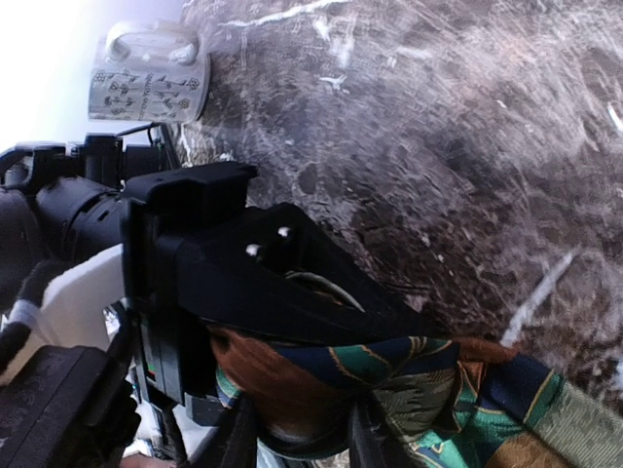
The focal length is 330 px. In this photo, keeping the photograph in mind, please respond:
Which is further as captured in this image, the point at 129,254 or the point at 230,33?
the point at 230,33

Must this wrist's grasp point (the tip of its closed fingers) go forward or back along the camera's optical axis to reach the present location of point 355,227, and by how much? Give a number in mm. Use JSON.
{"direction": "forward", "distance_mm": 47}

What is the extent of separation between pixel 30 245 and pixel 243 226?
0.095 meters

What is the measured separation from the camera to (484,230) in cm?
9.1

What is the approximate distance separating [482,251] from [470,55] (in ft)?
0.208

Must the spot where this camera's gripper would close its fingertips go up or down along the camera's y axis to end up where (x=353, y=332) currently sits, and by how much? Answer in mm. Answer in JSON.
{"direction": "up", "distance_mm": 24}

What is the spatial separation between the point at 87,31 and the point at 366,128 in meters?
0.592

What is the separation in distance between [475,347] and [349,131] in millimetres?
100

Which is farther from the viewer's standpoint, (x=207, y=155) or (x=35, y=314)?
(x=207, y=155)

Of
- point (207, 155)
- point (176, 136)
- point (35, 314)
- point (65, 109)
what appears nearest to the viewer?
point (35, 314)

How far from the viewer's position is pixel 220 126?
278 mm

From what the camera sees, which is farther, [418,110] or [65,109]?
[65,109]

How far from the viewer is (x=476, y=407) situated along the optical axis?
85mm

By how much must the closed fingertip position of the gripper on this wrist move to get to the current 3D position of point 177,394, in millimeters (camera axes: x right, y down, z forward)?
(-46, 6, 12)

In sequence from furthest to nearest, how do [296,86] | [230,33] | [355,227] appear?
1. [230,33]
2. [296,86]
3. [355,227]

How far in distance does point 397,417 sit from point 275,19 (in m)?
0.229

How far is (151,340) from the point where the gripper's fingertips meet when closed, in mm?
56

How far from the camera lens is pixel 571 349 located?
0.217 ft

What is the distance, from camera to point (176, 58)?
272mm

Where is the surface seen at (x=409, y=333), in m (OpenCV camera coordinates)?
(0.033, 0.030, 0.096)

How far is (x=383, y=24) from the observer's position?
0.118 metres

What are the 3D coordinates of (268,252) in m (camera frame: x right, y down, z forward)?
(-0.012, 0.006, 0.113)

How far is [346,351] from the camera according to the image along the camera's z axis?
0.274 feet

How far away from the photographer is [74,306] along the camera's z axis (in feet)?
0.285

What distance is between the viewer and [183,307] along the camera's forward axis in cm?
9.6

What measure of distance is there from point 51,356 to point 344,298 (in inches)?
3.65

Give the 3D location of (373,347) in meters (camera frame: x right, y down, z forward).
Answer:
(0.019, 0.030, 0.084)
